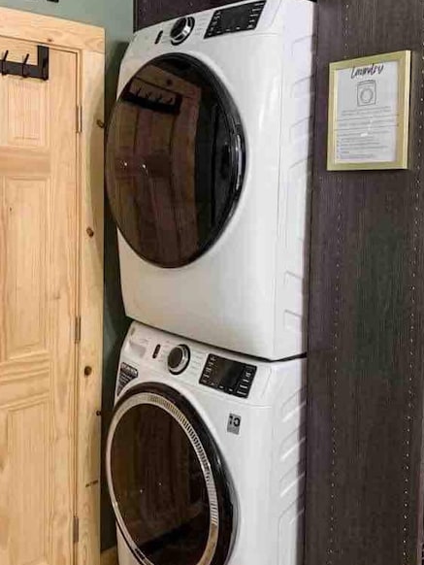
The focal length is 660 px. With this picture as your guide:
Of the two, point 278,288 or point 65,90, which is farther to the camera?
point 65,90

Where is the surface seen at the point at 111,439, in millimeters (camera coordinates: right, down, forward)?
(-325, 503, 2147)

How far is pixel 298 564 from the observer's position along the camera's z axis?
1931 mm

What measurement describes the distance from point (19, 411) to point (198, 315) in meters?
0.73

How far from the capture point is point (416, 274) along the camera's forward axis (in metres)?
1.54

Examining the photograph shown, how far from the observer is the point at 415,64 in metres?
1.49

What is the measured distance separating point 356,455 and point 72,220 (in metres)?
1.16

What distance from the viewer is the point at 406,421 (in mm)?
1606

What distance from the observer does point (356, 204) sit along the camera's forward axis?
5.45 feet

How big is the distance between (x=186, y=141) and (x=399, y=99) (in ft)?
1.81

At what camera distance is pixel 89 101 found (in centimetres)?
216

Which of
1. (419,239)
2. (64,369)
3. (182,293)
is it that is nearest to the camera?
(419,239)

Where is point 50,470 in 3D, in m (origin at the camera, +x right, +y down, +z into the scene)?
(-0.54, 0.63, 2.26)

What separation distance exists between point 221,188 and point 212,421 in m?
0.63

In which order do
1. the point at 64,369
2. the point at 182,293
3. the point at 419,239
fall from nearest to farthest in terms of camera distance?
1. the point at 419,239
2. the point at 182,293
3. the point at 64,369

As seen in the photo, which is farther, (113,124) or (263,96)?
(113,124)

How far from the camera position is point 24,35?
1963 mm

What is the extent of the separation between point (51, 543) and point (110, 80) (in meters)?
1.60

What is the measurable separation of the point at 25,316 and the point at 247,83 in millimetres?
1043

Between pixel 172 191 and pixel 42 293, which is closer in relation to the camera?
pixel 172 191

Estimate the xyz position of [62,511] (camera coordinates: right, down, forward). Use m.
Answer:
(-0.52, 0.79, 2.31)

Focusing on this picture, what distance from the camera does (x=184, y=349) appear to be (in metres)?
1.96

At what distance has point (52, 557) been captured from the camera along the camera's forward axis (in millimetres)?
2313
